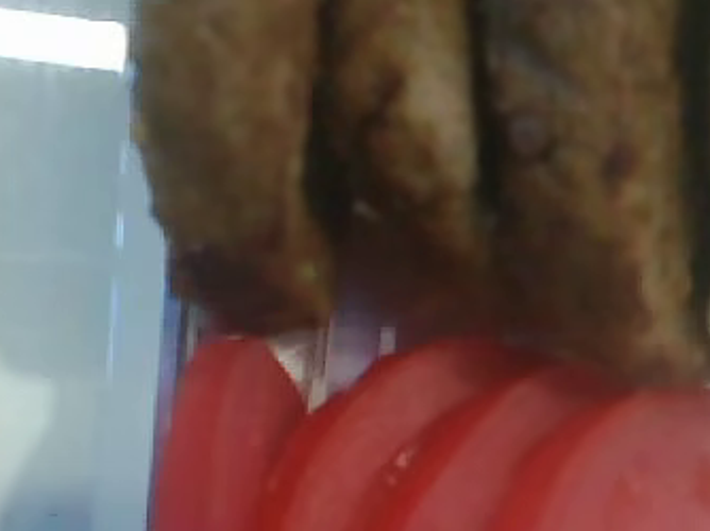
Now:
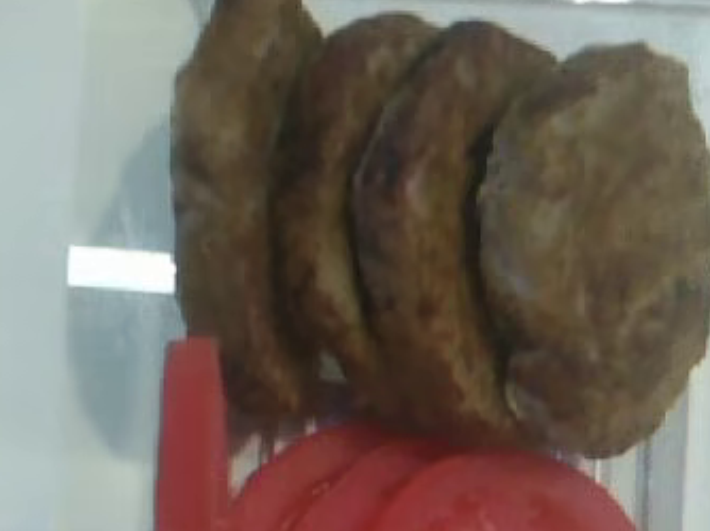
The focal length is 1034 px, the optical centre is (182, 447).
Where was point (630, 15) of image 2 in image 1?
out of view
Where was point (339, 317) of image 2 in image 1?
[439, 172]
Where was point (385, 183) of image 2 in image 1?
out of view
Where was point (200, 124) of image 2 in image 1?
out of view
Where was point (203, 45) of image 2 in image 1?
out of view
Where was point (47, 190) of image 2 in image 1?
out of view
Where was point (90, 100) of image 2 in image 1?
out of view
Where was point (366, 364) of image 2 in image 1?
[472, 257]
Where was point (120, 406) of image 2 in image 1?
[19, 288]
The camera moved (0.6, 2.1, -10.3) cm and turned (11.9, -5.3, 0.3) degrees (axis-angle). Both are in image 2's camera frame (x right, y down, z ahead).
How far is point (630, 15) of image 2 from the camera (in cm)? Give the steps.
Same point in image 1: out of view, so can't triangulate
Depth by eye ≈ 28.1 cm
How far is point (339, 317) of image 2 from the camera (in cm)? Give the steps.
Same point in image 1: (439, 172)
Lens distortion: small
Without the rotation = (439, 172) rotated by (-11.9, 5.3, -0.3) degrees = (532, 387)
Shift in x = 532 − 339 = 193 px
Pixels from centre = 532 − 182 = 350 px
Depth = (focal length × move right − pixels from centre × move ahead) ÷ shift = (1034 × 0.6 − 350 × (-10.3)) ÷ 193 = (620.4 − (-3605)) ÷ 193 = 4225.4 ÷ 193 = 21.9 cm
